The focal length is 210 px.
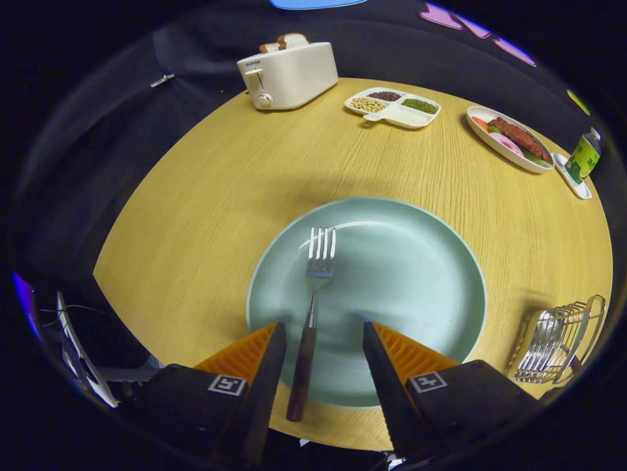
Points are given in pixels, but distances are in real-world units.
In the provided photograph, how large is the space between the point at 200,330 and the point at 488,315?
0.297 metres

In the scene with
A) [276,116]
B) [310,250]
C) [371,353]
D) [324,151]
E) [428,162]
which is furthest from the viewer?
[276,116]

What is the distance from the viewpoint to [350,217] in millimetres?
202

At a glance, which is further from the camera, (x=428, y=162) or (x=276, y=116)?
(x=276, y=116)

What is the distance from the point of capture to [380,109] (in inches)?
11.92

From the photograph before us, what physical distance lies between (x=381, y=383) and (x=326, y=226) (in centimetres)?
15.5

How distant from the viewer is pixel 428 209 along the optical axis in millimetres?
206

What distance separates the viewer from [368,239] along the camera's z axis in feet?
0.637

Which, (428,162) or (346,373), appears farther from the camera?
(428,162)

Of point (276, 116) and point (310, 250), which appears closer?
point (310, 250)

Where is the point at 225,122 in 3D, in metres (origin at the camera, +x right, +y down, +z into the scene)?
(-0.210, -0.306, 0.409)

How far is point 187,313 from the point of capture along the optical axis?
0.655 feet

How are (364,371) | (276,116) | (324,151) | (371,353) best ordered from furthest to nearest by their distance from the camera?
(276,116)
(324,151)
(364,371)
(371,353)

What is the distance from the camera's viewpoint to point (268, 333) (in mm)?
127

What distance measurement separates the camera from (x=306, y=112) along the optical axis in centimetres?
35.6

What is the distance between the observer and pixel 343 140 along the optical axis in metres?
0.285

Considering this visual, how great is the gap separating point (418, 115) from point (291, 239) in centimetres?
32.4

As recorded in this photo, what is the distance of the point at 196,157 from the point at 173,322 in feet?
1.091

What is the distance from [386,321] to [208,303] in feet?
0.591

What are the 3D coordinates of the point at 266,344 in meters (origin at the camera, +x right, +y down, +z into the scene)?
(-0.029, 0.074, 0.111)

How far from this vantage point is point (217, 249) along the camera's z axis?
0.232 metres

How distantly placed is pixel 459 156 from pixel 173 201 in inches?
17.63

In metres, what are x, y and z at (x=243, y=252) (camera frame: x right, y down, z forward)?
(-0.075, 0.021, 0.222)
